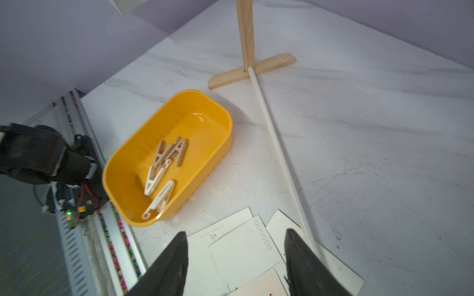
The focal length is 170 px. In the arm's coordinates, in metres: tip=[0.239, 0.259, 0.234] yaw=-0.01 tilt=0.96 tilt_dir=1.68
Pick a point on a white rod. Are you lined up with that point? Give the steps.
White rod: at (277, 148)
Going straight down, the gripper lands at: (254, 238)
Offset right in the picture ≈ 0.053 m
Offset up in the picture ≈ 0.150 m
Picture right, in the arm's axes = (cos(yaw), sin(yaw)) = (cos(-0.01), sin(-0.01)) = (1.000, -0.010)
Picture up, in the arm's axes = (-sin(yaw), cos(yaw)) = (0.010, 1.000)
Move = offset right × picture right + offset up × picture up = 0.053 × (1.000, -0.010) + 0.150 × (0.010, 1.000) = (0.054, 0.149) m
New position = tip + move = (0.239, 0.259) + (0.054, 0.149) = (0.293, 0.408) m
Length of the move = √(0.054² + 0.149²) = 0.158 m
Lined up (within 0.02 m)? 0.158 ≥ 0.02, so no
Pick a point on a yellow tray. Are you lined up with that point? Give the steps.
Yellow tray: at (205, 120)
Going straight down, the gripper lands at: (254, 238)
Offset right in the picture ≈ -0.103 m
Offset up in the picture ≈ 0.227 m
Picture right, in the arm's axes = (cos(yaw), sin(yaw)) = (cos(-0.01), sin(-0.01)) = (1.000, -0.010)
Picture up, in the arm's axes = (-sin(yaw), cos(yaw)) = (0.010, 1.000)
Move = offset right × picture right + offset up × picture up = -0.103 × (1.000, -0.010) + 0.227 × (0.010, 1.000) = (-0.101, 0.228) m
New position = tip + move = (0.239, 0.259) + (-0.101, 0.228) = (0.138, 0.487) m
Length of the move = √((-0.101)² + 0.228²) = 0.249 m
Lined up (within 0.02 m)? 0.249 ≥ 0.02, so no
